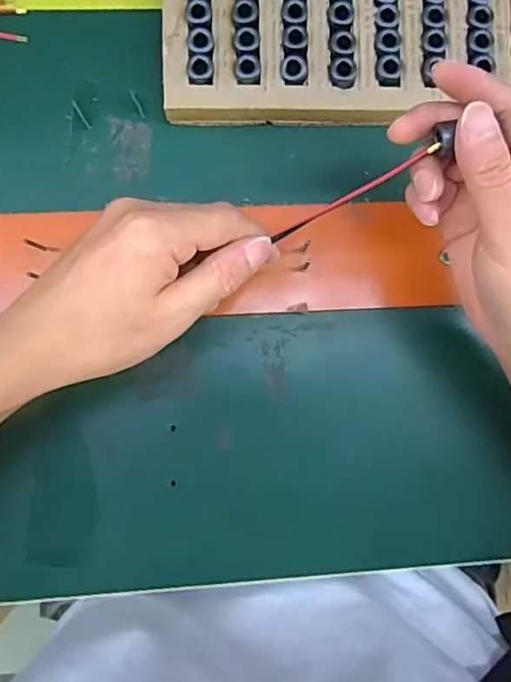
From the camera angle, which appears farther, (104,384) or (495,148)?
(104,384)

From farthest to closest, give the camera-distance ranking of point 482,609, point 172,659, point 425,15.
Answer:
point 482,609 > point 425,15 > point 172,659

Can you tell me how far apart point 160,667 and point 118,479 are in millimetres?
115

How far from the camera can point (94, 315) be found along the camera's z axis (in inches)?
10.37

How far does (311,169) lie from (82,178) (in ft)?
0.514

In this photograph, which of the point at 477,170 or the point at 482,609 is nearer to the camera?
the point at 477,170

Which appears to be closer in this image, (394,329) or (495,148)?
(495,148)

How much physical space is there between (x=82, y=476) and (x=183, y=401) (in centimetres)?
7.8

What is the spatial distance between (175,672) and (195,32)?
14.29 inches

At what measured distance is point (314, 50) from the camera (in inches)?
14.12

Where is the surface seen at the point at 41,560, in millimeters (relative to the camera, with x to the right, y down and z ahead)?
(-134, 136, 375)

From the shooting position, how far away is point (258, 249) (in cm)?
29.9

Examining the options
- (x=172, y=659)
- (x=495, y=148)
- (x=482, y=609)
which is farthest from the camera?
(x=482, y=609)

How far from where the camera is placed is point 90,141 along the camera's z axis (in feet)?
1.242

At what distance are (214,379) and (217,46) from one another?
219 mm

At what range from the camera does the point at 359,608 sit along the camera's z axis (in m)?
0.383

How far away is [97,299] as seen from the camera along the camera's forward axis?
0.262 metres

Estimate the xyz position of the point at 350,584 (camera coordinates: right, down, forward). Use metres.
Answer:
(0.066, 0.166, 0.412)

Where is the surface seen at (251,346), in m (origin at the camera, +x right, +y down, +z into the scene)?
(-0.002, 0.003, 0.384)

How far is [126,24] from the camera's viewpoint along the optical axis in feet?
1.213

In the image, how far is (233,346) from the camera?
0.384m

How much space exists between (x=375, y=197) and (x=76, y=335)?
227 millimetres

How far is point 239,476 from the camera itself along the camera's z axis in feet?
1.278
